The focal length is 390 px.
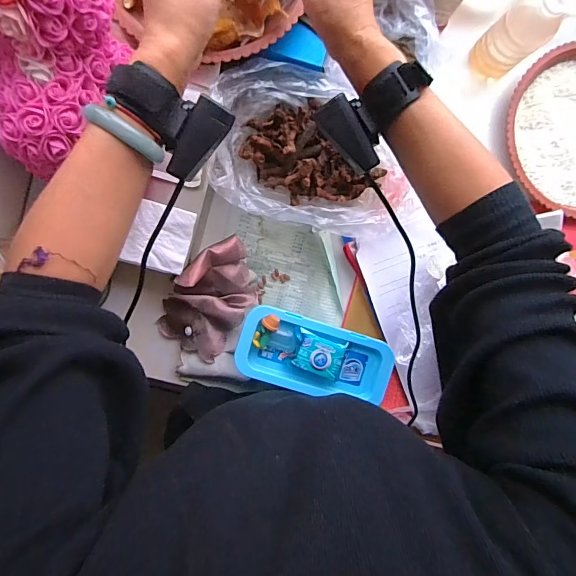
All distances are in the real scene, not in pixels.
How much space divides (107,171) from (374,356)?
1.111ft

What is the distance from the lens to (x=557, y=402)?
0.239 m

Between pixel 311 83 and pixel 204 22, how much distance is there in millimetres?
210

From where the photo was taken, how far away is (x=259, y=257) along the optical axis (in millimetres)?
558

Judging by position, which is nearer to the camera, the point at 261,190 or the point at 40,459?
the point at 40,459

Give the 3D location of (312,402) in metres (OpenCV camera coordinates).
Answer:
(0.019, 0.088, 0.298)

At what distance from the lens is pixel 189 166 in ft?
1.076

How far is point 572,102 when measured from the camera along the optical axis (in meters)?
0.575

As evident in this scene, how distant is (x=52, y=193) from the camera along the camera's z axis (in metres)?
0.272

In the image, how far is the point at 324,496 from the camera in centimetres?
23.3

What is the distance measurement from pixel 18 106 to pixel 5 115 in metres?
0.015

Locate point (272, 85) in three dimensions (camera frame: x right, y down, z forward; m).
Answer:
(-0.019, -0.241, 0.465)

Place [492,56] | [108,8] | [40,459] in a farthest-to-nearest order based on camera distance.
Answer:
[492,56] → [108,8] → [40,459]

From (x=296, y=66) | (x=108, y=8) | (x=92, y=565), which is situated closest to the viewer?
(x=92, y=565)

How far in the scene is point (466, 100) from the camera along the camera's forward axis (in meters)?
0.576

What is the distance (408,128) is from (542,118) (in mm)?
396

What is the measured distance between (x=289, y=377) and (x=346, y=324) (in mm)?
150

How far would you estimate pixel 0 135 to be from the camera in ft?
1.149

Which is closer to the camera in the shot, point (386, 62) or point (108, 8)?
point (386, 62)

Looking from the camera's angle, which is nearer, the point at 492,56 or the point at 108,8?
the point at 108,8

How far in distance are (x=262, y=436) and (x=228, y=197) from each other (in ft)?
0.983

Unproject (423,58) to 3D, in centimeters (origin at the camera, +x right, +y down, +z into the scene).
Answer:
(18.2, -30.9, 52.4)

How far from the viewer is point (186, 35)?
288mm
